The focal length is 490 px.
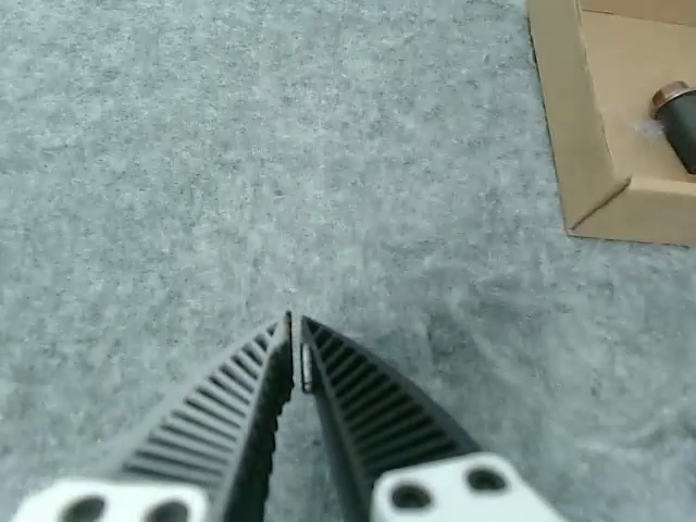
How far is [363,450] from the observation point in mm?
84

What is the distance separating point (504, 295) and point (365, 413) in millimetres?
109

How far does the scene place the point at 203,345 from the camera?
0.168 metres

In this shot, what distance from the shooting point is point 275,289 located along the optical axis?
0.178 metres

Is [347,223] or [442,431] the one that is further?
[347,223]

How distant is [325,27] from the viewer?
0.235 meters

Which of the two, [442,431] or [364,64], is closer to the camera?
[442,431]

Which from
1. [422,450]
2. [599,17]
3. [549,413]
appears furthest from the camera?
[599,17]

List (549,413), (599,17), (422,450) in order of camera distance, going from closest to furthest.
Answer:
1. (422,450)
2. (549,413)
3. (599,17)

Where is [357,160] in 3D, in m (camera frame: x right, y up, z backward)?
(0.004, 0.044, -0.206)

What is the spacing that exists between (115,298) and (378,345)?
0.309 feet

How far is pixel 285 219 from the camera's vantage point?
0.191 meters

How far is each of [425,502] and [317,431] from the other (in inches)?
3.53

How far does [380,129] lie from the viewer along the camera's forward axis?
21.3 centimetres

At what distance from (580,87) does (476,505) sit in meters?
0.190

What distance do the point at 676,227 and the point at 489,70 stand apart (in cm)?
10.9

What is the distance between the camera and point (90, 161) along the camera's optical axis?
19.3 centimetres

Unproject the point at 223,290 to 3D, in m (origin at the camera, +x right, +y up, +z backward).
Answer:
(-0.045, -0.009, -0.177)

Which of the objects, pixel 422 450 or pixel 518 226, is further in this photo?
pixel 518 226

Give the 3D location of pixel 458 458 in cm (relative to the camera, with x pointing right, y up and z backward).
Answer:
(1.8, -3.2, -8.0)

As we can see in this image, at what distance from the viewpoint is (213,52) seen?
8.66 inches

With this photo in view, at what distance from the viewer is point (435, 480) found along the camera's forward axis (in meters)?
0.073

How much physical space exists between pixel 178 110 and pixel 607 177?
0.171 meters
